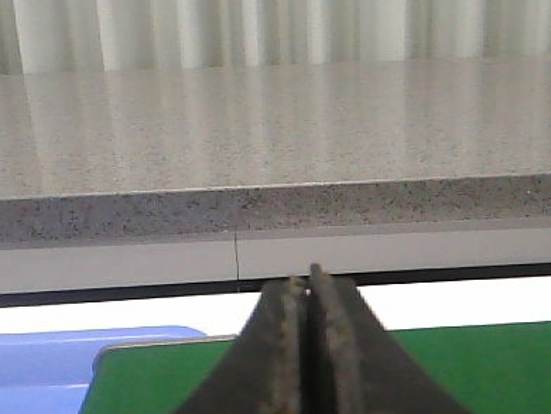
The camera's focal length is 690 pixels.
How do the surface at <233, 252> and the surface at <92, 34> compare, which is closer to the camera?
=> The surface at <233, 252>
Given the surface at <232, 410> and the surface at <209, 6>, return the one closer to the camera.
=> The surface at <232, 410>
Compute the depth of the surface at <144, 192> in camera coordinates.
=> 22.4 in
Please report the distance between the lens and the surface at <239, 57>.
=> 44.9 in
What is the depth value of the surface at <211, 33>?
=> 44.4 in
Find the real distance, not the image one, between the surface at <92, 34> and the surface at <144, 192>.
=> 25.9 in
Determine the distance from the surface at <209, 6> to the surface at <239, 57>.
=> 3.7 in
